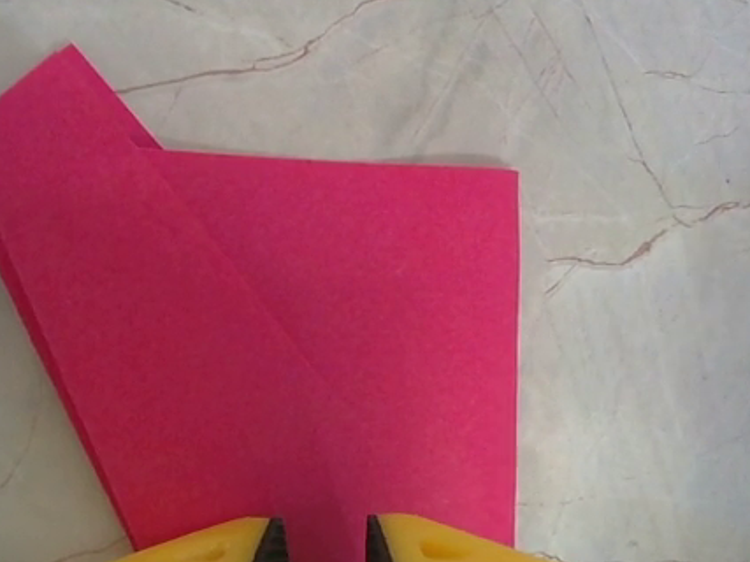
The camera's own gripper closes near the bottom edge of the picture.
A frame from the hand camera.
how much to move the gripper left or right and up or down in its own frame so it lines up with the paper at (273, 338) left 0.006 m, up 0.027 m
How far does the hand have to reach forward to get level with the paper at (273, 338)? 0.011 m
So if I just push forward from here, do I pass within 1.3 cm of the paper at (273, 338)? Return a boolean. false
